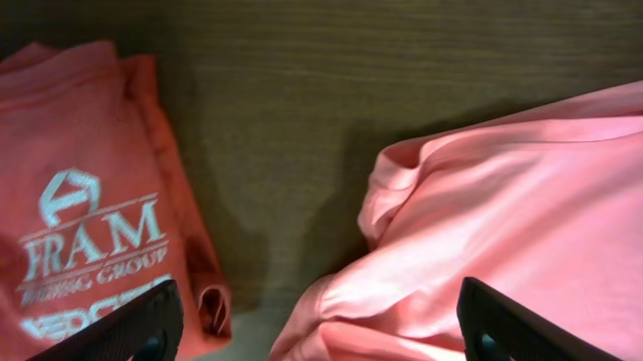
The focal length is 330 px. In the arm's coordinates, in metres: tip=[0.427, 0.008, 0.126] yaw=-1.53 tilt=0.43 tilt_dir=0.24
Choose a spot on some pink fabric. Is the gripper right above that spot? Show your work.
Pink fabric: at (503, 202)
Going straight down, the gripper lands at: (338, 222)
Error right in the image ≈ 0.106 m
Error up in the image ≈ 0.018 m
Image right, in the arm's axes = (cos(yaw), sin(yaw)) = (cos(-1.53), sin(-1.53)) = (0.041, -0.999)
Image up, in the arm's axes = (-sin(yaw), cos(yaw)) = (0.999, 0.041)
Move = error right * image right + error up * image up = 0.106 * (0.041, -0.999) + 0.018 * (0.999, 0.041) = (0.022, -0.105) m
Goal = tip + move = (0.427, 0.008) + (0.022, -0.105) = (0.449, -0.097) m
Length of the move = sqrt(0.022^2 + (-0.105)^2) = 0.107 m
Lined up (within 0.02 m)? 0.107 >= 0.02, so no
